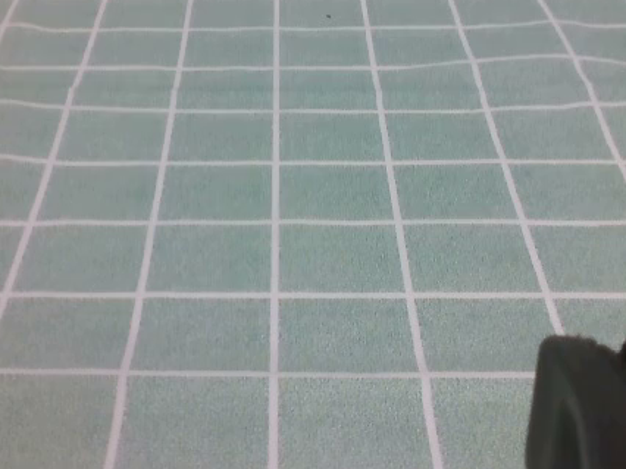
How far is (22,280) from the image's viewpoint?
326mm

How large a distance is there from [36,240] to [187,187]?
6.7cm

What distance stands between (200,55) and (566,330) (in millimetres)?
243

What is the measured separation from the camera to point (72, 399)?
28.6cm

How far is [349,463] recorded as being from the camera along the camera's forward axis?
27.2 cm

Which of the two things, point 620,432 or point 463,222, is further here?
point 463,222

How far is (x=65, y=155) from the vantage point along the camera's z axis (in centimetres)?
38.8

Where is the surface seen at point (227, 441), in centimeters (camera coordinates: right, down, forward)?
(-2.7, 6.4, 27.6)

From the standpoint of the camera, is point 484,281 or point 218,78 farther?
point 218,78

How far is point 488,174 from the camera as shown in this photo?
0.384 metres

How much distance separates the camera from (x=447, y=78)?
1.462 ft

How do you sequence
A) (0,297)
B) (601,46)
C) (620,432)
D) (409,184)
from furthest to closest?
(601,46)
(409,184)
(0,297)
(620,432)

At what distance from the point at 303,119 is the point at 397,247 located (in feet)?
0.324

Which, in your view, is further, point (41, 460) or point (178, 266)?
point (178, 266)

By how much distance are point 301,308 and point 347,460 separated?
6.5 cm

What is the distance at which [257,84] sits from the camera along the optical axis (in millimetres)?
441

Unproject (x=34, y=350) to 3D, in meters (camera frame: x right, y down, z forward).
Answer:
(-0.095, 0.040, 0.300)

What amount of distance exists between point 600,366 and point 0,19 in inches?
18.02

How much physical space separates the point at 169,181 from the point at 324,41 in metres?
0.144

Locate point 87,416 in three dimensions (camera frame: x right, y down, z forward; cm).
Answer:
(-7.2, 5.8, 28.1)

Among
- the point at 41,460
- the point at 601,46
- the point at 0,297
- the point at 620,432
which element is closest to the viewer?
the point at 620,432

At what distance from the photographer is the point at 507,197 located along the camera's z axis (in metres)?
0.372

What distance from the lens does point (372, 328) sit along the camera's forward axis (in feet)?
1.031
